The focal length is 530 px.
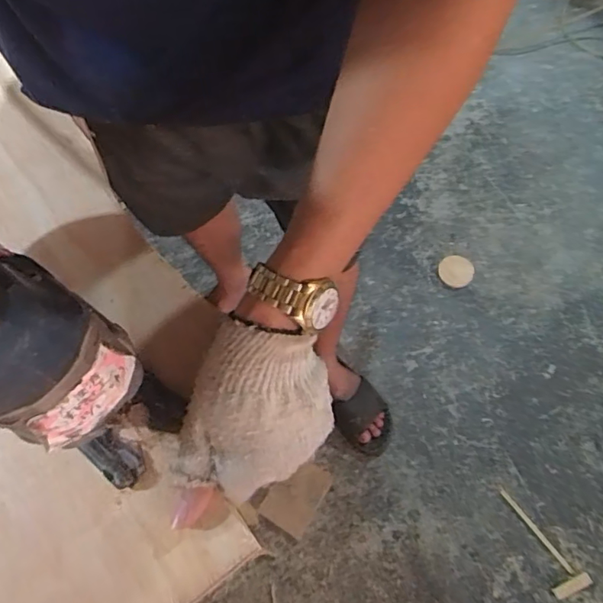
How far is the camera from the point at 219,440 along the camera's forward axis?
32.7 centimetres

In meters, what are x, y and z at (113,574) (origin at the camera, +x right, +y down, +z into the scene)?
(-0.119, 0.172, 0.331)

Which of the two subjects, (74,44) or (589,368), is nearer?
(74,44)

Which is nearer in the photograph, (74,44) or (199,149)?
(74,44)

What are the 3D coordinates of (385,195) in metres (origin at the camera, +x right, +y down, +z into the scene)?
(0.054, -0.068, 0.333)

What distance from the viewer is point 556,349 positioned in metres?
1.148

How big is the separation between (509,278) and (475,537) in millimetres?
568

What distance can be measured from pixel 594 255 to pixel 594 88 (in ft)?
1.781

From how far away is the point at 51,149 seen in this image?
473mm

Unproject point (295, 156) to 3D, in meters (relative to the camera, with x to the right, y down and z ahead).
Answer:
(-0.006, -0.153, 0.555)

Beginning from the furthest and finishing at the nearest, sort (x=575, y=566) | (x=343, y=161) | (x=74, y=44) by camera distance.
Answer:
(x=575, y=566)
(x=74, y=44)
(x=343, y=161)

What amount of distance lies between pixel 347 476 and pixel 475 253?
60.3 centimetres

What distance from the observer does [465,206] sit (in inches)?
51.82

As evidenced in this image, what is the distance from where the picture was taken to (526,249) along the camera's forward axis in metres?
1.253

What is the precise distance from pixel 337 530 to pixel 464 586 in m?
0.255

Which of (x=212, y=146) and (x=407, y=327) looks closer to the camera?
(x=212, y=146)

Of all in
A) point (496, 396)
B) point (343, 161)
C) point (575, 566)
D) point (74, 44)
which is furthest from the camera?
point (496, 396)

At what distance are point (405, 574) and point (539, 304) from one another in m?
0.653

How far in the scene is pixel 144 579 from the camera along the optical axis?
329mm

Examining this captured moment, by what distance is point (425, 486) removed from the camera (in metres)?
1.073

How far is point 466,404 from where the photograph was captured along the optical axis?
1.126 m

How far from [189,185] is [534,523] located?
903 mm

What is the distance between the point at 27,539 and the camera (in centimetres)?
34.2
